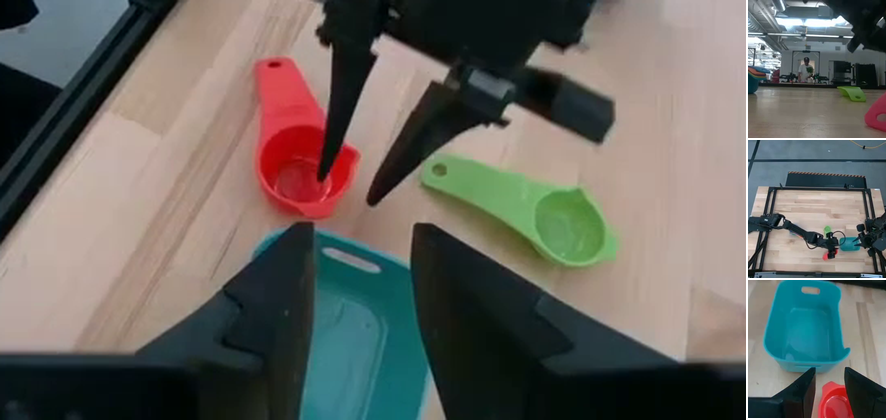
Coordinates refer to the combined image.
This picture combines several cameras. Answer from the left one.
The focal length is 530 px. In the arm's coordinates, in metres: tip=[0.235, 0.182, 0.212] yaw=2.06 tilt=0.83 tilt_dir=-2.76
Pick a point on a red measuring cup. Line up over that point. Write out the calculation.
Red measuring cup: at (296, 169)
Going straight down, the gripper lands at: (284, 354)
Offset right in the picture ≈ 0.004 m
Offset up in the picture ≈ 0.119 m
Picture right, in the arm's axes = (cos(yaw), sin(yaw)) = (cos(2.06), sin(2.06)) = (-0.470, 0.883)
Picture up, in the arm's axes = (-sin(yaw), cos(yaw)) = (-0.883, -0.470)
Move = offset right * picture right + offset up * picture up = 0.004 * (-0.470, 0.883) + 0.119 * (-0.883, -0.470) = (-0.107, -0.052) m
New position = tip + move = (0.235, 0.182) + (-0.107, -0.052) = (0.128, 0.130) m
Length of the move = sqrt((-0.107)^2 + (-0.052)^2) = 0.119 m
Lined up to begin with (within 0.02 m)? 0.119 >= 0.02, so no
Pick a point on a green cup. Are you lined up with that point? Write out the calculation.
Green cup: at (537, 214)
Going straight down, the gripper lands at: (284, 354)
Offset right in the picture ≈ 0.170 m
Offset up in the picture ≈ 0.090 m
Picture right, in the arm's axes = (cos(yaw), sin(yaw)) = (cos(2.06), sin(2.06)) = (-0.470, 0.883)
Picture up, in the arm's axes = (-sin(yaw), cos(yaw)) = (-0.883, -0.470)
Move = offset right * picture right + offset up * picture up = 0.170 * (-0.470, 0.883) + 0.090 * (-0.883, -0.470) = (-0.159, 0.108) m
New position = tip + move = (0.235, 0.182) + (-0.159, 0.108) = (0.076, 0.290) m
Length of the move = sqrt((-0.159)^2 + 0.108^2) = 0.192 m
Lined up (within 0.02 m)? 0.192 >= 0.02, so no
